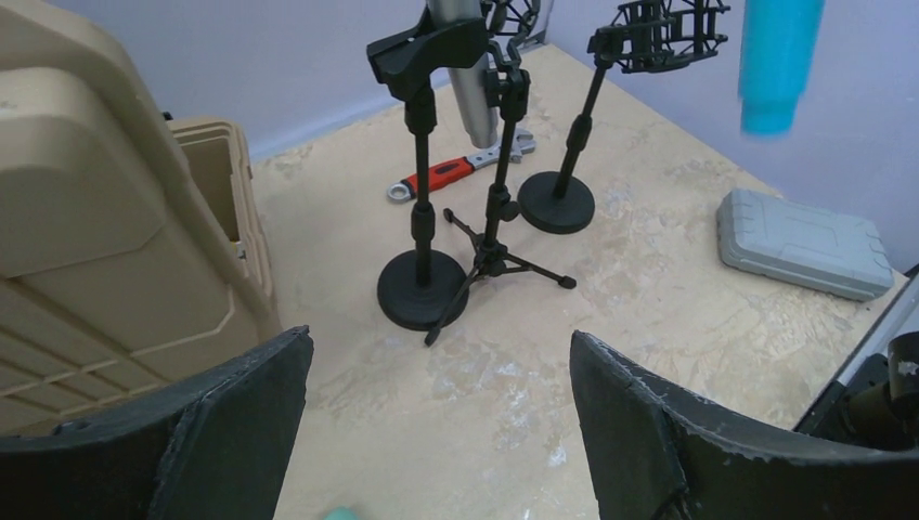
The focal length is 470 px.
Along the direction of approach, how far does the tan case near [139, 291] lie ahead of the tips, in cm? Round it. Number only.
5
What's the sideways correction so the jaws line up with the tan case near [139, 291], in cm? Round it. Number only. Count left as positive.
+14
